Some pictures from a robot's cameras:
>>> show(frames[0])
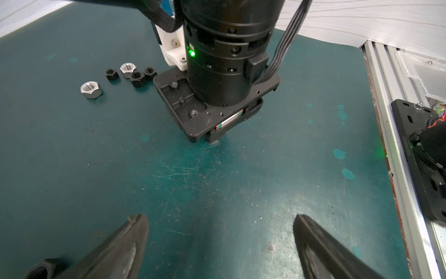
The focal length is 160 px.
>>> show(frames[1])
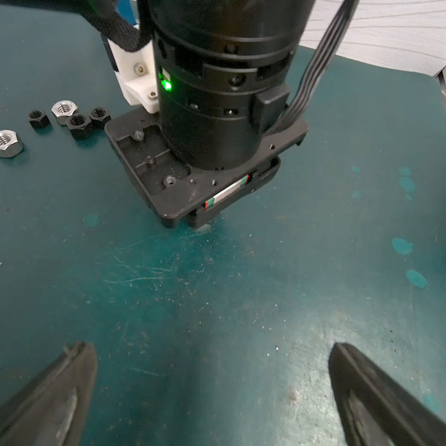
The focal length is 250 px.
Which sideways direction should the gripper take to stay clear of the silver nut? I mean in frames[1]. Right.
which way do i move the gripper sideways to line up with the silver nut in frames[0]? Left.
